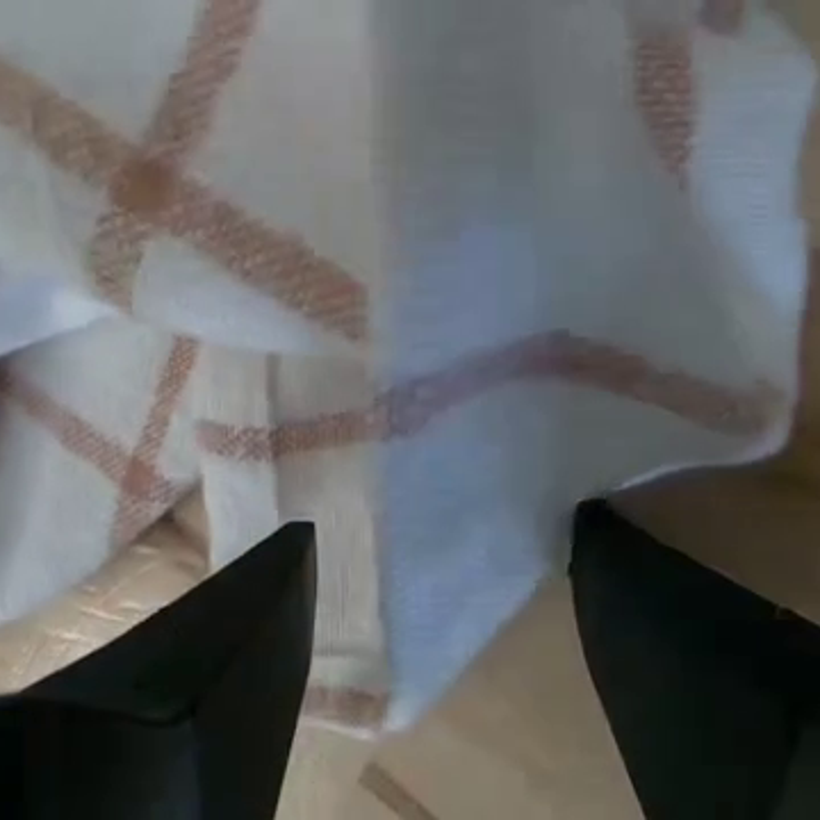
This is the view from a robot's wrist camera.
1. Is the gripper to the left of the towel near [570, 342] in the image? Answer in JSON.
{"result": true}
